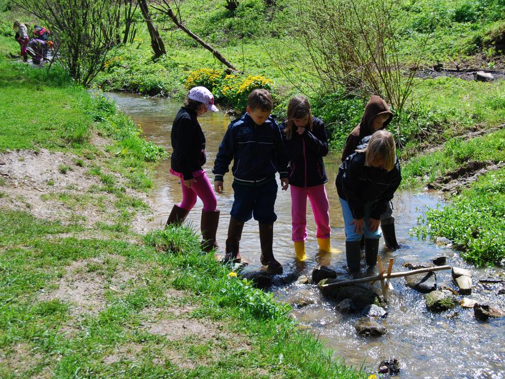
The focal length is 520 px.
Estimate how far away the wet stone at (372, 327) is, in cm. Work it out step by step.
Endpoints: (355, 324), (386, 332)
Actual span ≈ 28.2 cm
Span in the image = sqrt((386 - 355)^2 + (332 - 324)^2) = 32 px
Distance from the camera = focal length * actual span / span in the image = 520 * 28.2 / 32 = 458.2 cm
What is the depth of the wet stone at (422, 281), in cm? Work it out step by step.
Endpoints: (405, 285), (436, 279)
Actual span ≈ 32.4 cm
Span in the image = sqrt((436 - 405)^2 + (285 - 279)^2) = 32 px
Distance from the camera = focal length * actual span / span in the image = 520 * 32.4 / 32 = 526.5 cm
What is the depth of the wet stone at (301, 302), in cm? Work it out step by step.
Endpoints: (291, 305), (311, 299)
Actual span ≈ 20.8 cm
Span in the image = sqrt((311 - 291)^2 + (305 - 299)^2) = 21 px
Distance from the camera = focal length * actual span / span in the image = 520 * 20.8 / 21 = 515.0 cm
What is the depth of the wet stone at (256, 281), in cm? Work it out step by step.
Endpoints: (241, 277), (271, 281)
Actual span ≈ 32.6 cm
Span in the image = sqrt((271 - 241)^2 + (281 - 277)^2) = 30 px
Distance from the camera = focal length * actual span / span in the image = 520 * 32.6 / 30 = 565.1 cm
